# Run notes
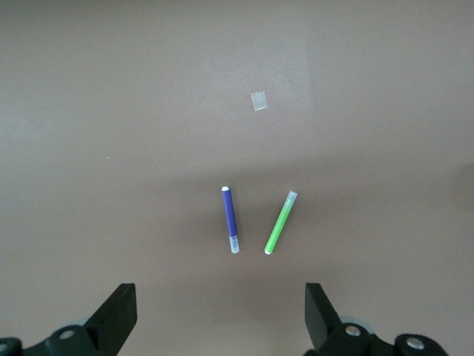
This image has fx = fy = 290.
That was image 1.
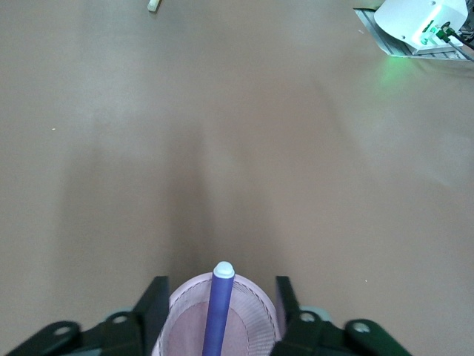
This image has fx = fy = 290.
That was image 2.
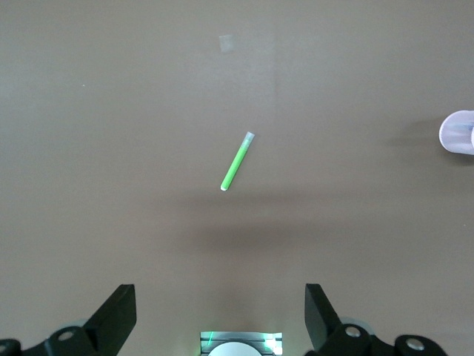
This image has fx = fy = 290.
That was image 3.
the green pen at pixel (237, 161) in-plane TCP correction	right: 1 centimetre and up: 7 centimetres
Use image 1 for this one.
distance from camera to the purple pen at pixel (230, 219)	55 centimetres
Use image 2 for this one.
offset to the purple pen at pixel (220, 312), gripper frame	left: 0 centimetres, down: 4 centimetres and forward: 4 centimetres
